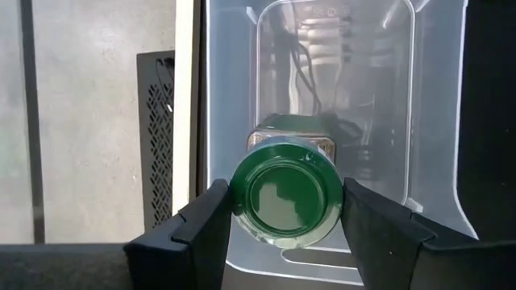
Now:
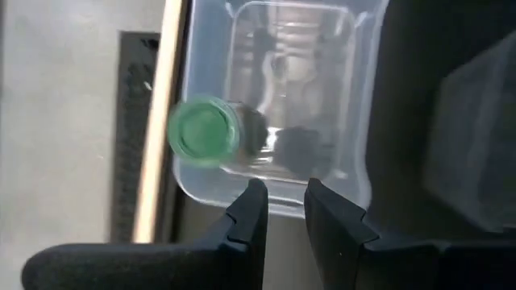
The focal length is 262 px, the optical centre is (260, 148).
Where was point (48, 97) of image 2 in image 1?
[79, 126]
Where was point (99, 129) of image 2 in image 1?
[128, 151]
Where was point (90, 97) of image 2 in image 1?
[117, 121]
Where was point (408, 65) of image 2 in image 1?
[494, 48]
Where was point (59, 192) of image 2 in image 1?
[97, 217]
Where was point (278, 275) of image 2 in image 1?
out of view
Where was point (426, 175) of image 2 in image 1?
out of view
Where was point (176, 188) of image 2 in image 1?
hidden
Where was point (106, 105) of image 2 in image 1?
[132, 127]
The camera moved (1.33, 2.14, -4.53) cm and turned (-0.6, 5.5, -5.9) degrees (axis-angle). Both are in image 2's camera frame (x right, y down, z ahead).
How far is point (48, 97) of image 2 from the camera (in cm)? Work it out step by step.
In image 1: (79, 126)
Lens distortion: small
With the camera's turn undone = (79, 126) rotated by (0.6, -5.5, 5.9) degrees = (43, 100)
Shift in x = 43 - 48 = -5 px, too small to triangulate
Estimated depth: about 116.1 cm
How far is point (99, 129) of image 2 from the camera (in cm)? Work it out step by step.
In image 1: (128, 151)
Lens distortion: small
With the camera's turn undone = (128, 151) rotated by (0.6, -5.5, 5.9) degrees = (95, 133)
Shift in x = 95 - 99 = -4 px, too small to triangulate
Estimated depth: about 113.3 cm
